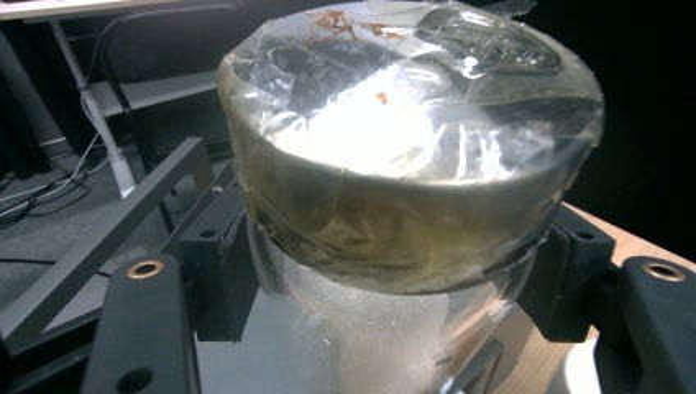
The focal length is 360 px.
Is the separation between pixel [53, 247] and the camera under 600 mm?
no
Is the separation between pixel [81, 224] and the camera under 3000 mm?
yes
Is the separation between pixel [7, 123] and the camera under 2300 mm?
yes
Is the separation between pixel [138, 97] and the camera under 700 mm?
no
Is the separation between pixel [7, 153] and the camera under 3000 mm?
yes
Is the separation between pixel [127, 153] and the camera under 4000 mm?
yes
